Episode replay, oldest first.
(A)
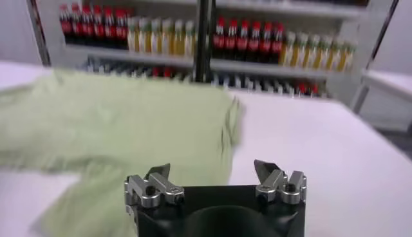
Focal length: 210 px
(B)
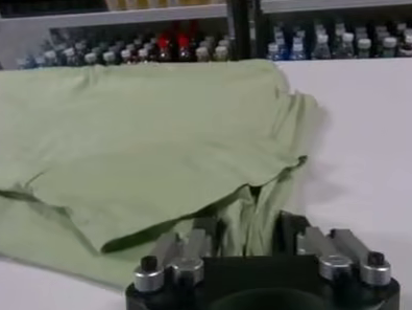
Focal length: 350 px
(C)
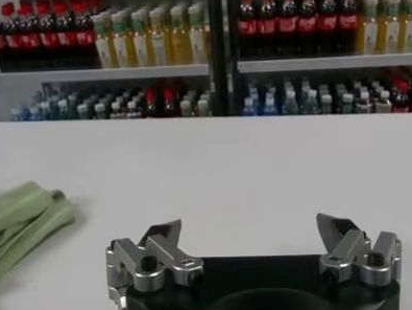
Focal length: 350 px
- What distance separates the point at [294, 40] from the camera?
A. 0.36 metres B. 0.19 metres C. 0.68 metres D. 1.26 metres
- D
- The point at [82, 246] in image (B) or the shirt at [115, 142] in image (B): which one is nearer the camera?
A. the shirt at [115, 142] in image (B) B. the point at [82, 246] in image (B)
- B
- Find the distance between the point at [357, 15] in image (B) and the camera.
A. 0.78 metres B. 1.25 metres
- B
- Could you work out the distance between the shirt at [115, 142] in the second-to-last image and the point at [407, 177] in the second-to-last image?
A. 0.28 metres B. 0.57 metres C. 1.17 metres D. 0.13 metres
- A
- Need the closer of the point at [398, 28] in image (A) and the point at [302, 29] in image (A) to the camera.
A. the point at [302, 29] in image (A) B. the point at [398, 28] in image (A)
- A
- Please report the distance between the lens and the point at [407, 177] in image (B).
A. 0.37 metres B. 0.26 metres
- B
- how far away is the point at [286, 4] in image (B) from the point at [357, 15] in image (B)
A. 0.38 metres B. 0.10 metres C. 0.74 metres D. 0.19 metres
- A
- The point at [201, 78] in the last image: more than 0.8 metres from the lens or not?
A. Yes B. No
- A
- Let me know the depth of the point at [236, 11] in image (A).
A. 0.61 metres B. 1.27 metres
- B
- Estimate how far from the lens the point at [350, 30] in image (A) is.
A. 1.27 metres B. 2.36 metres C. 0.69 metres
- A
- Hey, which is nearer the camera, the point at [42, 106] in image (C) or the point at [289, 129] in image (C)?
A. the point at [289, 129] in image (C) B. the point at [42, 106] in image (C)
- A
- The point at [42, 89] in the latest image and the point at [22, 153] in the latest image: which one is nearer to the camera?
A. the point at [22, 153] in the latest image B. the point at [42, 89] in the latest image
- A
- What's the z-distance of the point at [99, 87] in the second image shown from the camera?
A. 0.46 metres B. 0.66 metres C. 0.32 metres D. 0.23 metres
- A
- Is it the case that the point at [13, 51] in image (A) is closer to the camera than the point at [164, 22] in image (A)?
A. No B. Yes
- A
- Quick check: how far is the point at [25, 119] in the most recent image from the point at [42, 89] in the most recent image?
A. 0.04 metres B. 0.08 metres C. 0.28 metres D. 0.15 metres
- C
